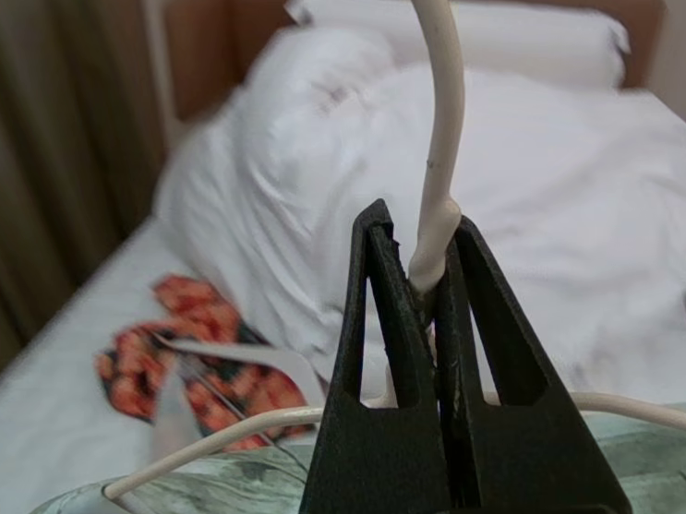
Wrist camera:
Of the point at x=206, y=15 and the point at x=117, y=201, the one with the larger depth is the point at x=117, y=201.
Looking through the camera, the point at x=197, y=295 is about 1.12 m away.
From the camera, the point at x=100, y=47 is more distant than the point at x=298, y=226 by 0.93 m.
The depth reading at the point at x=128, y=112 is 2.00 m.
